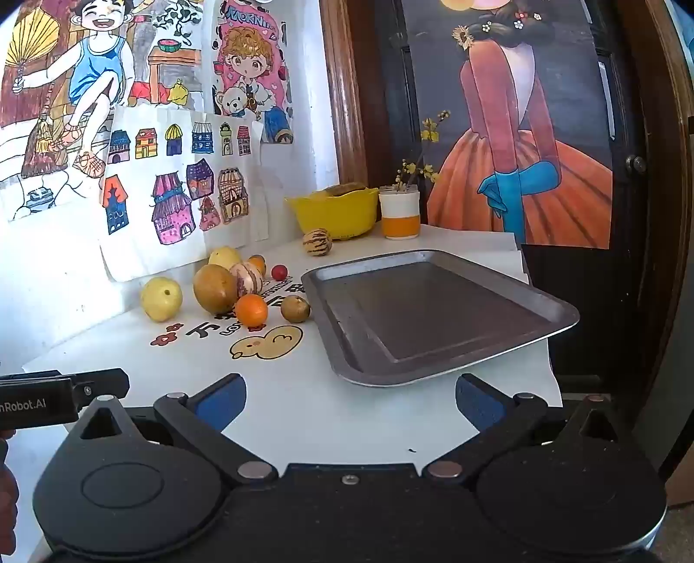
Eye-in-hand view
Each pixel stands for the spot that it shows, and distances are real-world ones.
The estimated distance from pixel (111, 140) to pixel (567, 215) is 107.7 cm.
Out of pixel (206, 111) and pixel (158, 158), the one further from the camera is pixel (206, 111).
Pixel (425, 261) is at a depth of 46.8 cm.
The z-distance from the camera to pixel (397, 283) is 39.7 cm.
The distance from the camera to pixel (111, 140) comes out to 31.4 cm.
